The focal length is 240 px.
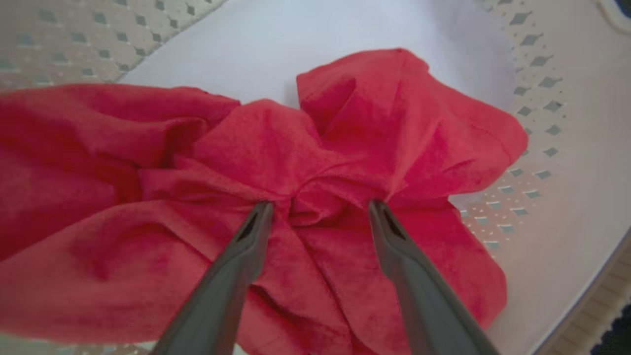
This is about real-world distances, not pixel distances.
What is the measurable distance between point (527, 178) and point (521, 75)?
5.7 centimetres

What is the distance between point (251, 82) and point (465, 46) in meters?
0.135

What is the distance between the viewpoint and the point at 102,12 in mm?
114

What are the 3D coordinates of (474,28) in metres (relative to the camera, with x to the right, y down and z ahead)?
(0.092, -0.094, 0.135)

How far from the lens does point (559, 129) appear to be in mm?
115

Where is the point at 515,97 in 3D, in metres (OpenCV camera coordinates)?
(0.114, -0.053, 0.133)

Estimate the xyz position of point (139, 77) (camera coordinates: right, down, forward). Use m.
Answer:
(-0.107, -0.068, 0.140)

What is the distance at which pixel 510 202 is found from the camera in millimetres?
125

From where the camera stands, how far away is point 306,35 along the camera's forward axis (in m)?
0.154

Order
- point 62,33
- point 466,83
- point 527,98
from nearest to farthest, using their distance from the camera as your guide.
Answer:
1. point 62,33
2. point 527,98
3. point 466,83

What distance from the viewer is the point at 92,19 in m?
0.113

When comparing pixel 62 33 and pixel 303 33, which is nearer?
pixel 62 33

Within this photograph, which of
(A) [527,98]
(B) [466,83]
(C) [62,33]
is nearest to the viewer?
(C) [62,33]

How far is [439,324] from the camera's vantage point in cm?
5.8

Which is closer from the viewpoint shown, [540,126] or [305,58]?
[540,126]

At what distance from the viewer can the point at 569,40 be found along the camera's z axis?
103 millimetres

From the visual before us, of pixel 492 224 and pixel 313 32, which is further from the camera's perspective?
pixel 313 32

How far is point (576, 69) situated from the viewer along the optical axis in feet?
0.346

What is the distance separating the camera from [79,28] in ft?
0.365

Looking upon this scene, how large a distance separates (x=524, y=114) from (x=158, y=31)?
21.9 centimetres

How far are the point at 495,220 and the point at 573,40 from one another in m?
0.092

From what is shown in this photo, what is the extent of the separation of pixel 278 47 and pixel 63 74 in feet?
0.394

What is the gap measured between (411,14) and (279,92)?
3.87 inches
